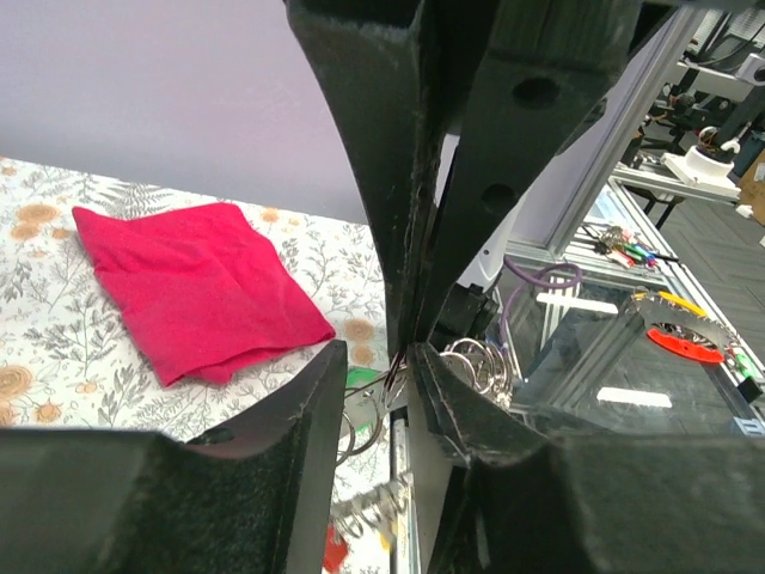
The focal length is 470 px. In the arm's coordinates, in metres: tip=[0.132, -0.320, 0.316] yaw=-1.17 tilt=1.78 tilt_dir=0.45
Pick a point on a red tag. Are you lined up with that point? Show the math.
Red tag: pixel (336, 547)
Where the gripper would land if lowered straight down: (373, 351)
Error right in the picture ≈ 0.028 m (measured parallel to the ground, though from here the point appears left of the landing spot)
Error up in the picture ≈ 0.066 m (measured parallel to the ground, though from here the point appears below the landing spot)
Picture right, in the arm's axes = (cos(yaw), sin(yaw)) = (cos(-1.17), sin(-1.17)) = (0.390, -0.921)
Picture up, in the arm's axes = (-sin(yaw), cos(yaw)) = (0.921, 0.390)
Move = error right × picture right + error up × picture up = 0.028 × (0.390, -0.921) + 0.066 × (0.921, 0.390) = (0.072, 0.000) m
New position = tip + move = (0.132, -0.320) + (0.072, 0.000) = (0.204, -0.320) m
Length of the move = √(0.072² + 0.000²) = 0.072 m
Lined up (within 0.02 m)? 0.072 ≥ 0.02, so no
